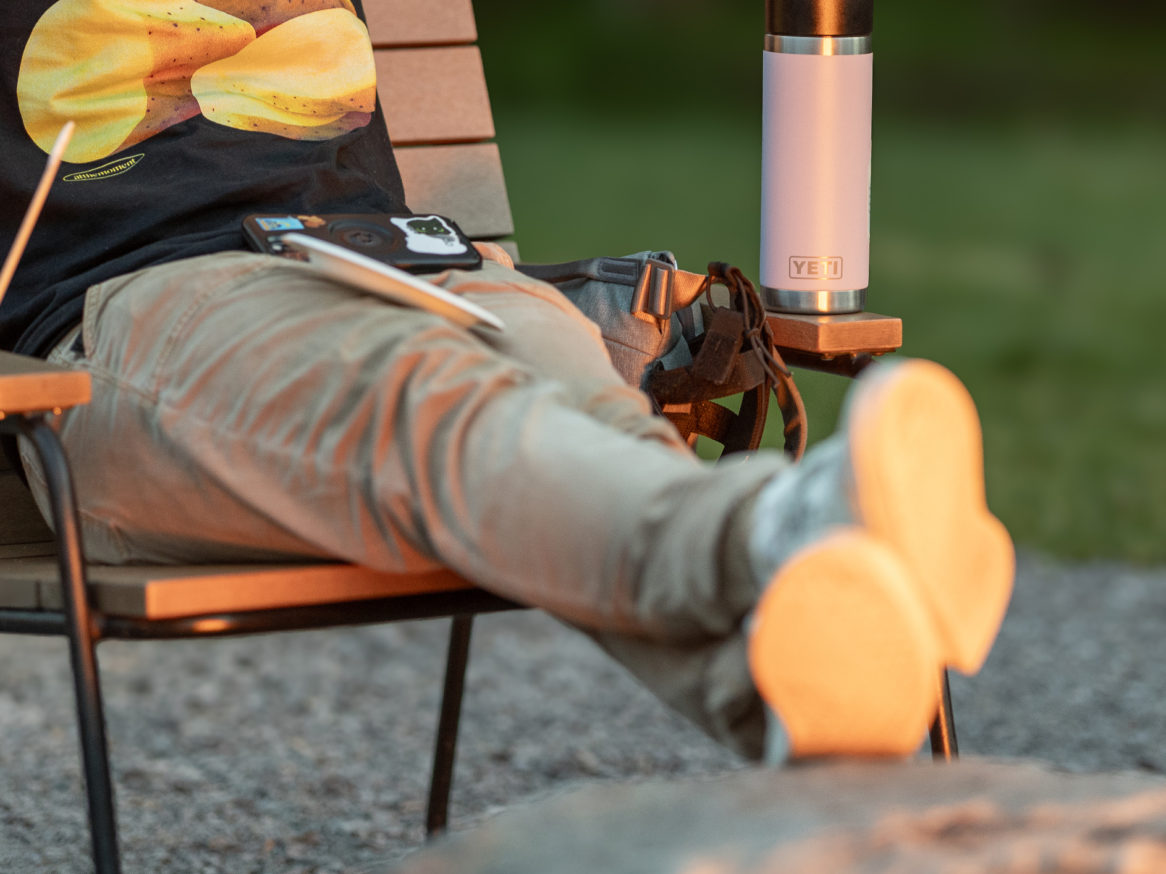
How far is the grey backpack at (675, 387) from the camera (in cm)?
515.6
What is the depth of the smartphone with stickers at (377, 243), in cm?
485.2
